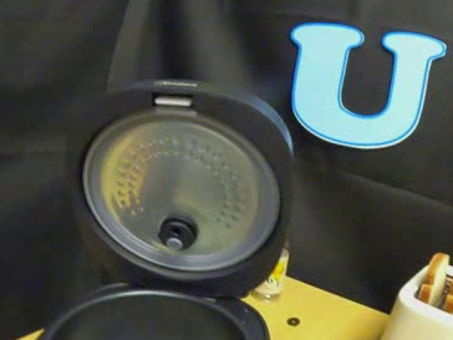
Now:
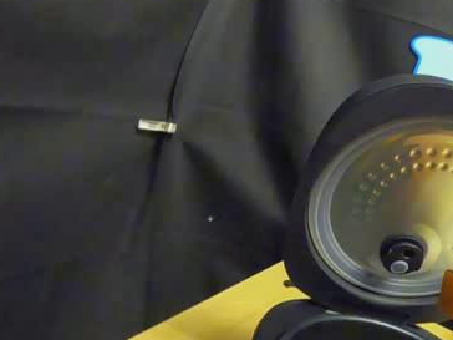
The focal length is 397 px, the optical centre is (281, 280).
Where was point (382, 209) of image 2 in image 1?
[146, 197]
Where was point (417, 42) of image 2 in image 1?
[296, 33]
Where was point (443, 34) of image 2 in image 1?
[320, 19]
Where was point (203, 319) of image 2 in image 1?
hidden
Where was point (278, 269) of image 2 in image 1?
hidden
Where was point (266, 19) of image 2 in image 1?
[168, 41]
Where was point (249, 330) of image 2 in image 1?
hidden
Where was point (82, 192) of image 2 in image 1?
[33, 218]
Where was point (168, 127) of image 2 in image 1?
hidden
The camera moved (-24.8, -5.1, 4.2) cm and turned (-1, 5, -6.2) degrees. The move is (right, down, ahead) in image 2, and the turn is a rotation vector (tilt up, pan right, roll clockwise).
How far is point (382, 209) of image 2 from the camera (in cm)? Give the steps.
Match in image 1: (146, 197)
Lens distortion: too large to triangulate
Estimated depth: about 33.2 cm
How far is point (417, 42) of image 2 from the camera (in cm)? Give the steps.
Match in image 1: (296, 33)
Lens distortion: too large to triangulate
Estimated depth: about 66.5 cm
